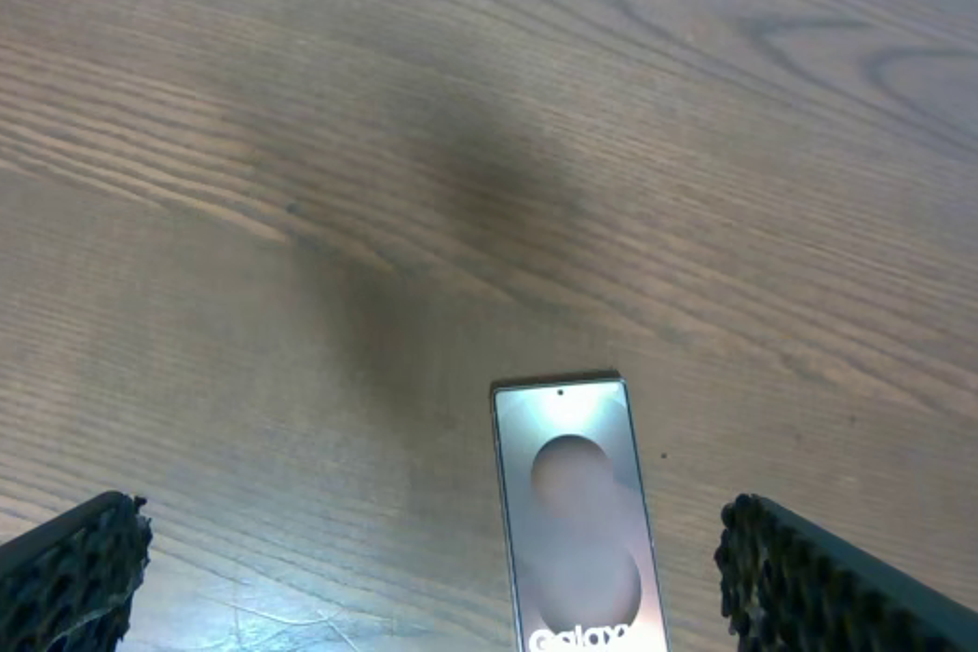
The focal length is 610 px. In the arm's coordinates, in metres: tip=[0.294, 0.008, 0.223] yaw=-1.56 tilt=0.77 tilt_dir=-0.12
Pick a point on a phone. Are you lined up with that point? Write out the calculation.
Phone: at (572, 494)
Where the gripper would land, going straight down: (377, 513)
Offset right in the picture ≈ 0.102 m
Offset up in the picture ≈ 0.011 m
Picture right, in the arm's axes = (cos(yaw), sin(yaw)) = (cos(-1.56), sin(-1.56)) = (0.011, -1.000)
Picture up, in the arm's axes = (-sin(yaw), cos(yaw)) = (1.000, 0.011)
Move = offset right × picture right + offset up × picture up = 0.102 × (0.011, -1.000) + 0.011 × (1.000, 0.011) = (0.012, -0.102) m
Goal = tip + move = (0.294, 0.008) + (0.012, -0.102) = (0.306, -0.094) m
Distance to move = √(0.012² + (-0.102)²) = 0.103 m
Lined up (within 0.02 m)? 0.103 ≥ 0.02, so no
